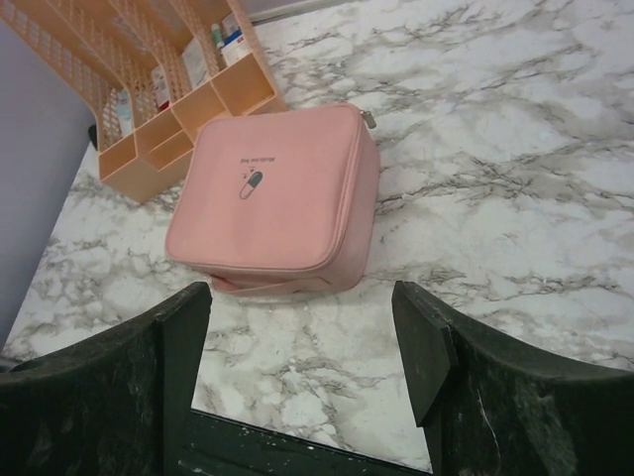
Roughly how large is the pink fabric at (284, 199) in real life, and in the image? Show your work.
True size ≈ 26.0 cm
Edges: (179, 202), (374, 197)
Size in the image = sqrt((374 - 179)^2 + (202 - 197)^2) = 195 px
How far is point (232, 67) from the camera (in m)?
0.61
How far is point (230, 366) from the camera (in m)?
0.52
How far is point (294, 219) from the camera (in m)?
0.44
